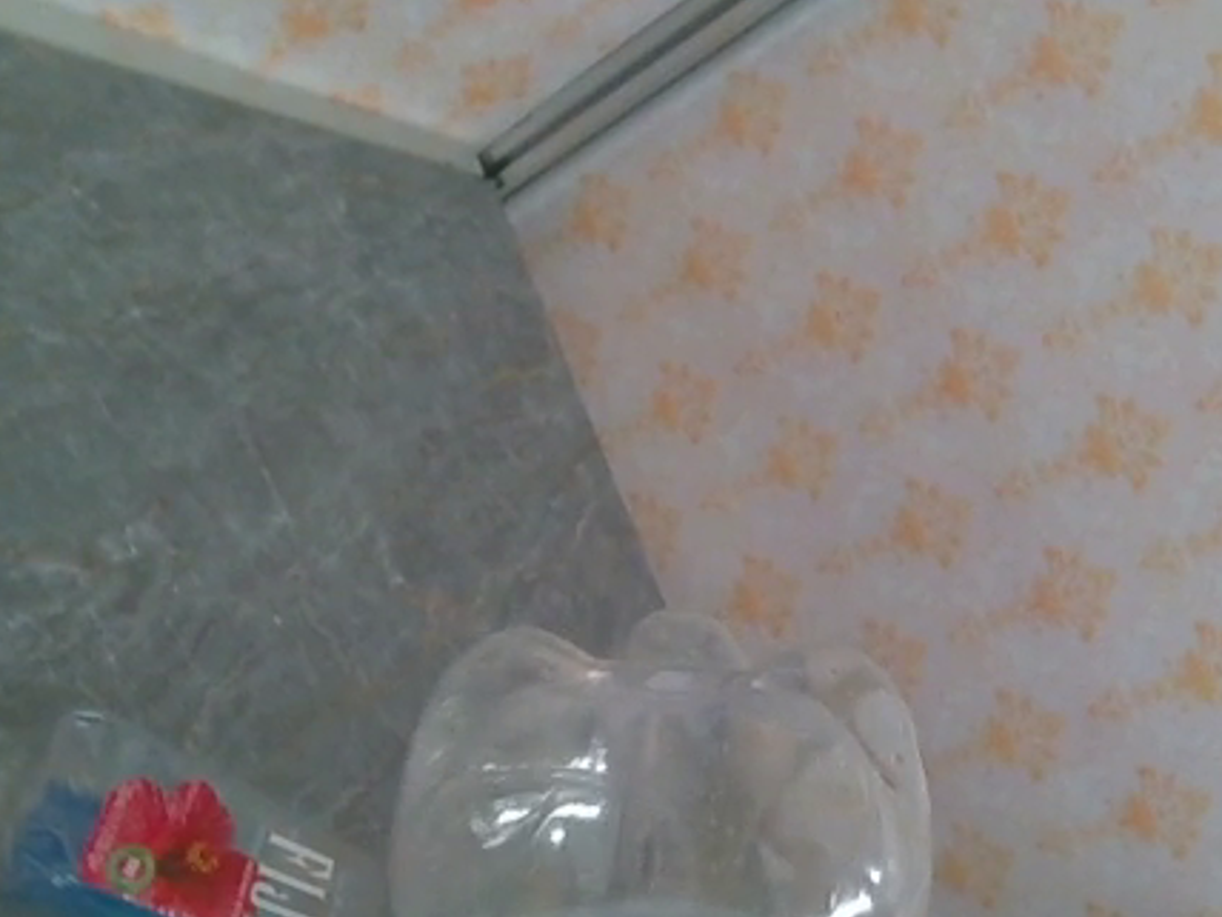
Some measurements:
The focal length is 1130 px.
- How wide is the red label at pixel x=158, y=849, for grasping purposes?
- 0.046 m
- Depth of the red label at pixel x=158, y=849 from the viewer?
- 0.312 m
